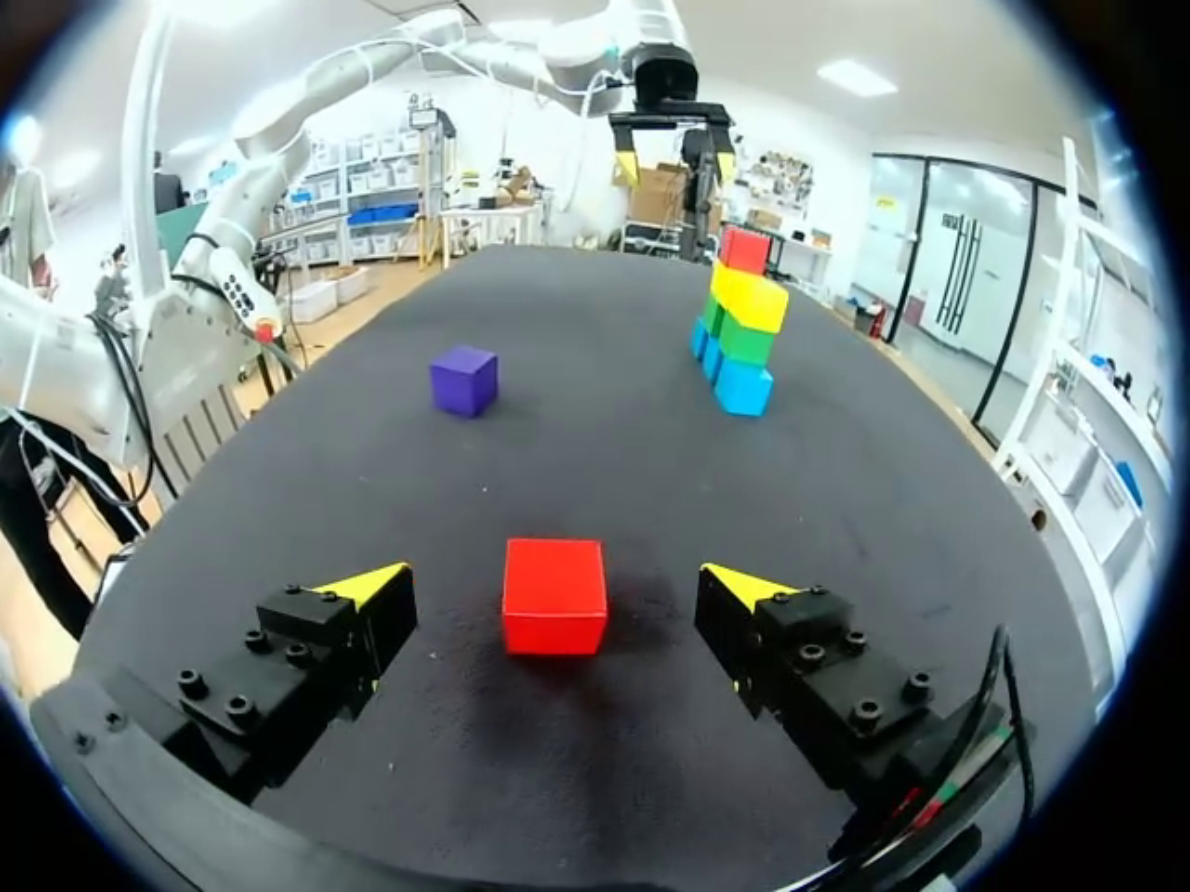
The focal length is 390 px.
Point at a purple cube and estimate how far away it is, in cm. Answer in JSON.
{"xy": [463, 378], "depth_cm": 21.5}
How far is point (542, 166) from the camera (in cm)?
348.2
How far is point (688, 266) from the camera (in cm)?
68.9
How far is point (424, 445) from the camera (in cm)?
20.6
